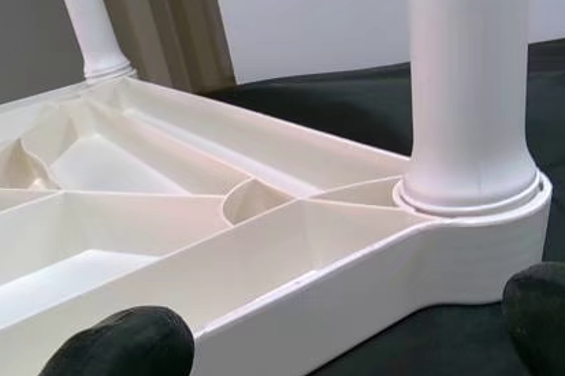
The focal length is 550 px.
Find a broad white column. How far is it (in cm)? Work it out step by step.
Pixel: (471, 168)
Endpoints: (412, 79), (526, 79)
Span in the image = 526 - 412 = 114 px
True span ≈ 3.1 cm
Depth = focal length × true span / span in the image = 550 × 3.1 / 114 = 15.0 cm
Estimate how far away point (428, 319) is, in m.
0.177
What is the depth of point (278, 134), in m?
0.264
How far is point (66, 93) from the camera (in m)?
0.429
